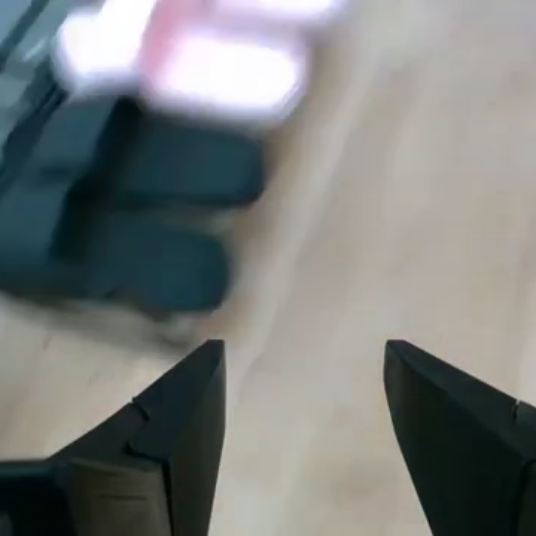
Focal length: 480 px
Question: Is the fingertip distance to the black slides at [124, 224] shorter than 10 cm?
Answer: no

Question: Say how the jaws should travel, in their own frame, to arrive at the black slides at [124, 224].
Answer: left 11.7 cm, then down 3.7 cm, then forward 26.6 cm

